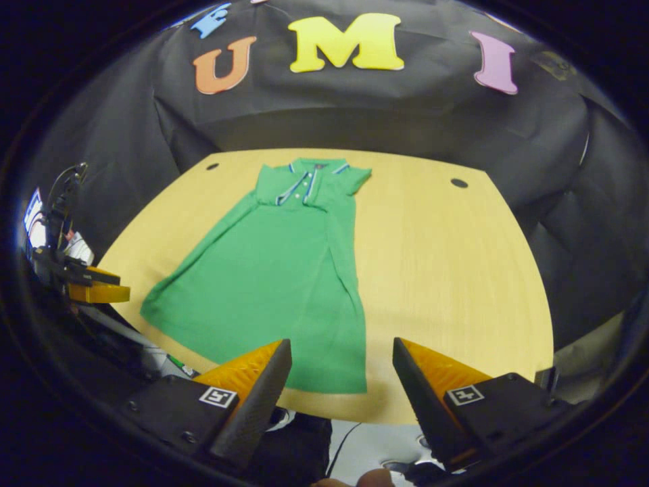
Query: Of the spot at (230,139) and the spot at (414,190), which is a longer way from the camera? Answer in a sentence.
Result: The spot at (230,139) lies farther out.
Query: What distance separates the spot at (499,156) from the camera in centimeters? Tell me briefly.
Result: About 49.5 centimetres from the camera.
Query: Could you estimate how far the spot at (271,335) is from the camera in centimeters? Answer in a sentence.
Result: I'd say 25.7 centimetres.
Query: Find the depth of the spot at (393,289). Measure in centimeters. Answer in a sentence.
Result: The depth is 29.6 centimetres.
